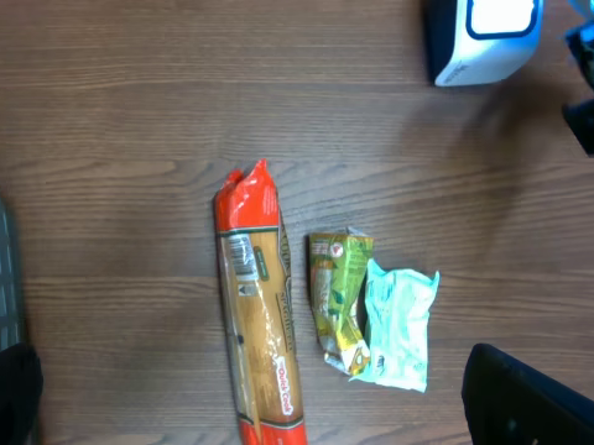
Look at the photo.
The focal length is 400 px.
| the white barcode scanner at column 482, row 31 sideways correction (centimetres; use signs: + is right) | 23 |
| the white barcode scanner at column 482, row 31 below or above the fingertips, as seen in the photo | above |
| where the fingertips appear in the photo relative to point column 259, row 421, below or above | above |
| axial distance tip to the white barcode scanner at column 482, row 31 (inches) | 14 |
